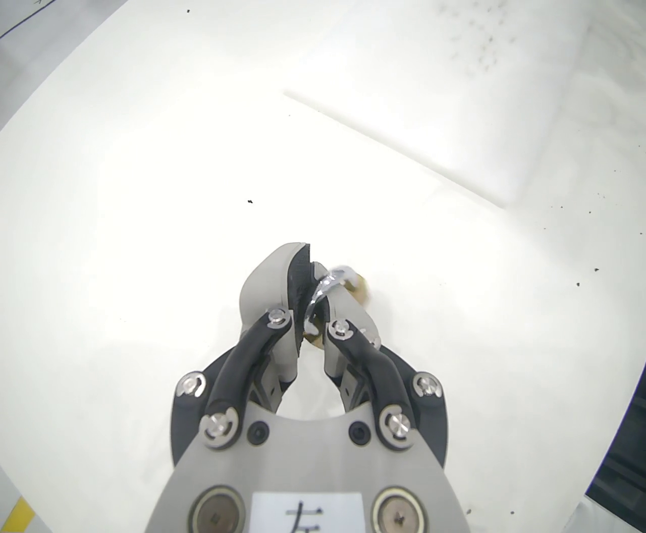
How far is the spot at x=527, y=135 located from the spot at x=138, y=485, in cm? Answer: Around 38.5 cm.
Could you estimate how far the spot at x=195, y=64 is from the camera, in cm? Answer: Around 20.8 cm.
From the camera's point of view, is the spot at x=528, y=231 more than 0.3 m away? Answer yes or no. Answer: No.
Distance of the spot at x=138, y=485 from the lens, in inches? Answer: Around 5.9 in.
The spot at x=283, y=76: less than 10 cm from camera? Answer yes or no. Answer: No.
